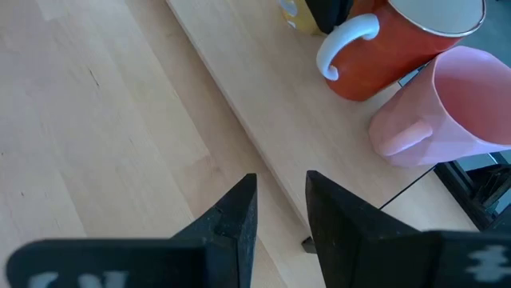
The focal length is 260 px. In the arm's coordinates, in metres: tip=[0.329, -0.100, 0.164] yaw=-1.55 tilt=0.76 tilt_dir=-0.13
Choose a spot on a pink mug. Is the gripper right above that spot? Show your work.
Pink mug: pixel (442, 122)
Going straight down, the gripper lands at: (242, 225)
Gap right in the picture: about 0.136 m
Gap up in the picture: about 0.063 m
Picture right, in the arm's axes = (cos(yaw), sin(yaw)) = (cos(-1.55), sin(-1.55)) = (0.021, -1.000)
Picture up, in the arm's axes = (-sin(yaw), cos(yaw)) = (1.000, 0.021)
Move = gap right * picture right + gap up * picture up = 0.136 * (0.021, -1.000) + 0.063 * (1.000, 0.021) = (0.066, -0.135) m
Goal = tip + move = (0.329, -0.100) + (0.066, -0.135) = (0.395, -0.235) m
Length of the move = sqrt(0.066^2 + (-0.135)^2) = 0.150 m
Lined up (within 0.02 m)? 0.150 >= 0.02, so no
